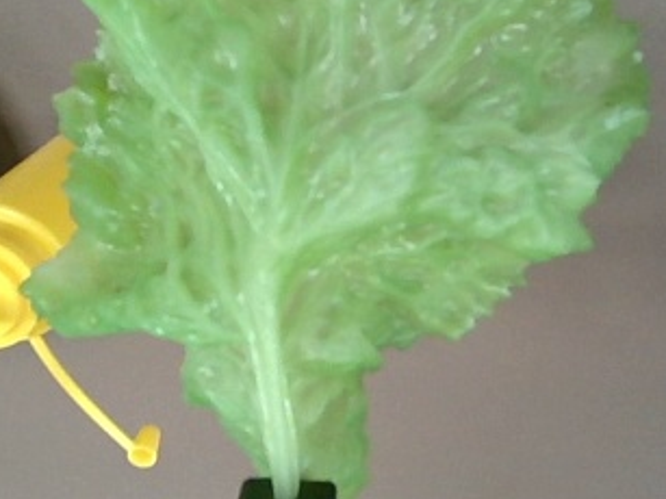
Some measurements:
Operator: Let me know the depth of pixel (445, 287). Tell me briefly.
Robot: It's about 6.3 in away.
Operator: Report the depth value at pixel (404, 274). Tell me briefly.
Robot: Close to 6.1 in.
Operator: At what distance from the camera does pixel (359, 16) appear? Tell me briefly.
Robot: Pixel (359, 16) sits about 5.4 in away.
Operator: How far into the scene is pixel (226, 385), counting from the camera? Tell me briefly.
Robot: 5.9 in or so.
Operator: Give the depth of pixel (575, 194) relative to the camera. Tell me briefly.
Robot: It's about 5.8 in away.
